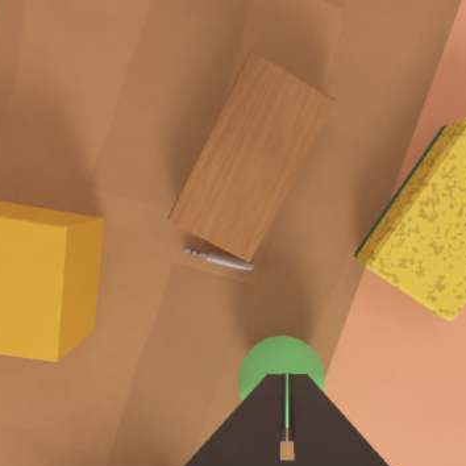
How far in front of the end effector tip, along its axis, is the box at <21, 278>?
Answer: About 3.2 centimeters
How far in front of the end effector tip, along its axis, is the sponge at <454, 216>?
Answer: About 5.5 centimeters
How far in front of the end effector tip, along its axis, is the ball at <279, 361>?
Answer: About 4.2 centimeters
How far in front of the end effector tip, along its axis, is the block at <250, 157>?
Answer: About 5.3 centimeters
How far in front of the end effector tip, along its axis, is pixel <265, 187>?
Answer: About 5.3 centimeters
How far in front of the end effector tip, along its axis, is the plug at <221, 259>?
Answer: About 7.1 centimeters
